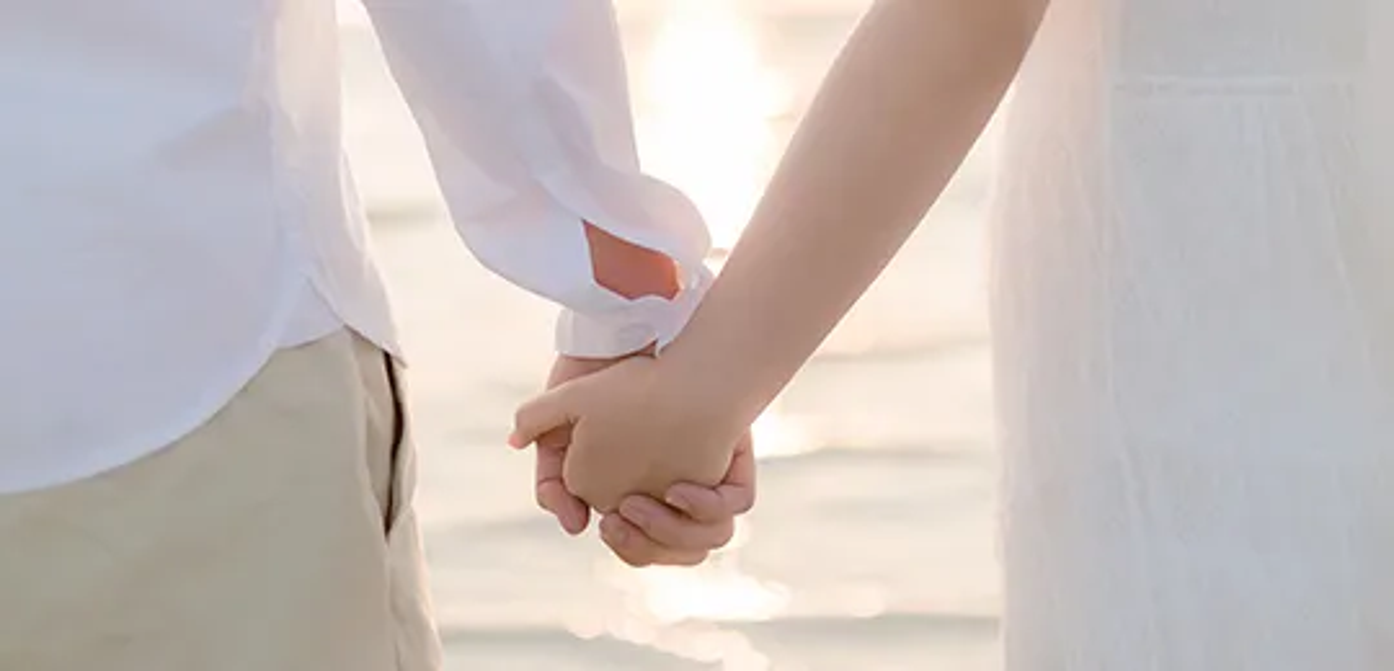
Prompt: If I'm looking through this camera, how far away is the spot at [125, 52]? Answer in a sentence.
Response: That's 1.67 m.

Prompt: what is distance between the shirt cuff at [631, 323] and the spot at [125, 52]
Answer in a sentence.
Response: My estimate is 0.34 m.

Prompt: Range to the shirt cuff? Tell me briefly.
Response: Close to 1.91 m.

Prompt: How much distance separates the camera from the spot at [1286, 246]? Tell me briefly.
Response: Estimated at 1.72 m.

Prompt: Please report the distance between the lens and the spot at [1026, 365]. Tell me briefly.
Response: 1.81 m or so.

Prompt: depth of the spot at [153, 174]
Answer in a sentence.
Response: I'd say 1.67 m.

